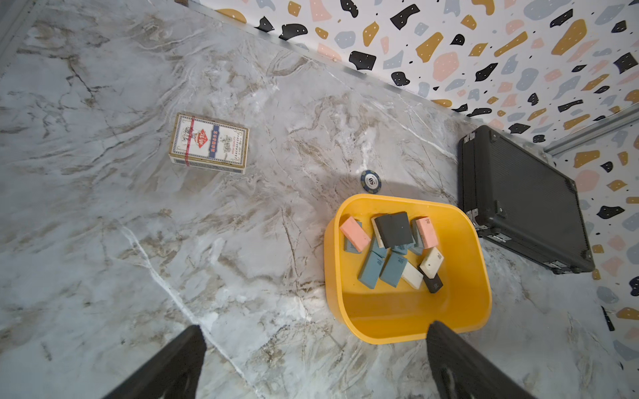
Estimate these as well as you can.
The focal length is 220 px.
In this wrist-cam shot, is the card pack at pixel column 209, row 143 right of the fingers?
no
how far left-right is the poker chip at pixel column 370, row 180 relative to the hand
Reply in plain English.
Estimate: 3.7 inches to the right.
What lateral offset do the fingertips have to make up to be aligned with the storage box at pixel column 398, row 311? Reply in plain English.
4.7 inches to the right, more or less.
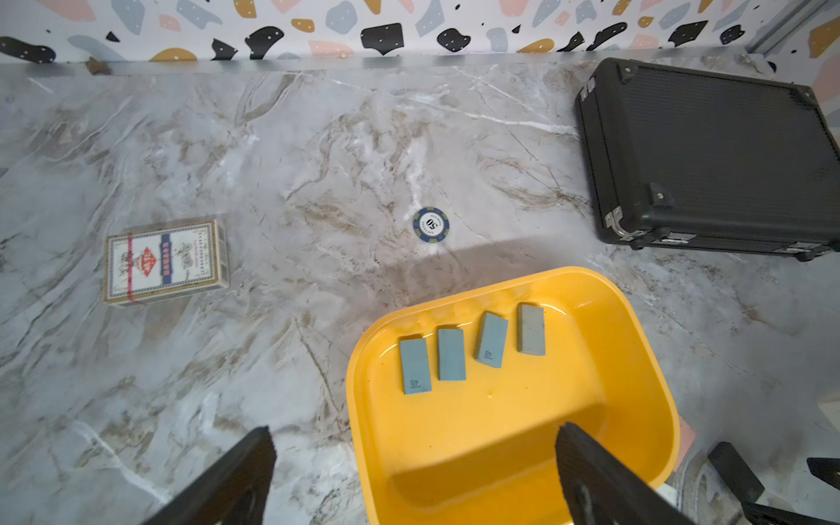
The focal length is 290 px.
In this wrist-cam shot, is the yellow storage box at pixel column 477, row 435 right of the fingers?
yes
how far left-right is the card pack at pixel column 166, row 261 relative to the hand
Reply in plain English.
Estimate: 8.6 inches to the left.
